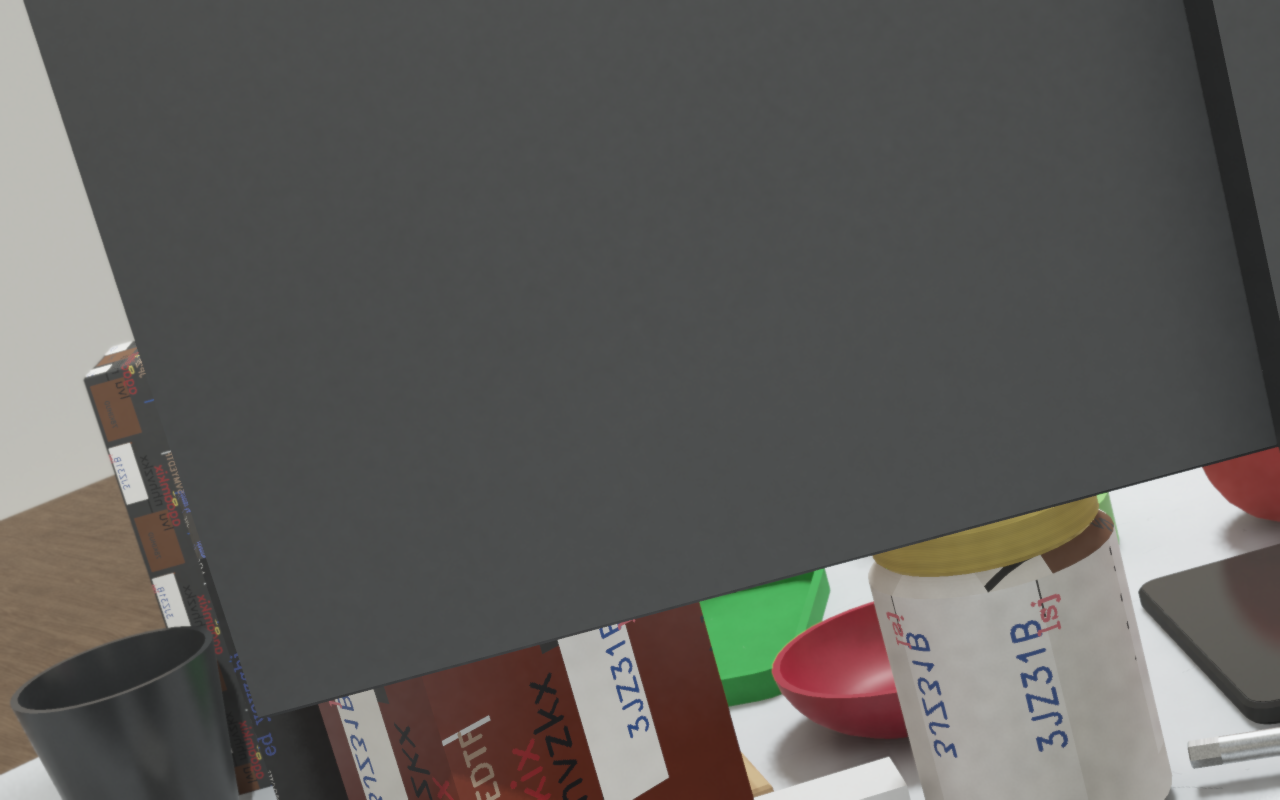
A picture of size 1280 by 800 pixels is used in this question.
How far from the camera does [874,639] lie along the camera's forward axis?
867mm

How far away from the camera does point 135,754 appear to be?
84.7 cm

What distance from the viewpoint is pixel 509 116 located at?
0.520 meters

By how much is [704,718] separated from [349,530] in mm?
149

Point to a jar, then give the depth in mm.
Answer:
(1022,661), 665 mm

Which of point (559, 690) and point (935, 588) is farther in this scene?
point (935, 588)

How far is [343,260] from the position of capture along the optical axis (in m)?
0.527

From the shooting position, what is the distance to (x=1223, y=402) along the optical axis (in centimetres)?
54.0

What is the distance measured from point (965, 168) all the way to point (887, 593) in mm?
194

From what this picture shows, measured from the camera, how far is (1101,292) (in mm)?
534

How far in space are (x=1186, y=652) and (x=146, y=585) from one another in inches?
143.84

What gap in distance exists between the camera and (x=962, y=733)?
2.227ft

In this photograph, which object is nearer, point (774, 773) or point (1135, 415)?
point (1135, 415)

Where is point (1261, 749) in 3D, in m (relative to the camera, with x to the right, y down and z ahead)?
(0.196, 0.110, 0.699)

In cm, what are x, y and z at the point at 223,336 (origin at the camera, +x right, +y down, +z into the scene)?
(-9.9, -1.5, 53.0)

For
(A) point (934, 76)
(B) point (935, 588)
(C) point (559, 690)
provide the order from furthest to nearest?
(B) point (935, 588) > (C) point (559, 690) > (A) point (934, 76)

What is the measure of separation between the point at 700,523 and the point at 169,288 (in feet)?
0.458

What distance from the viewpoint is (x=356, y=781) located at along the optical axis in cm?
63.2
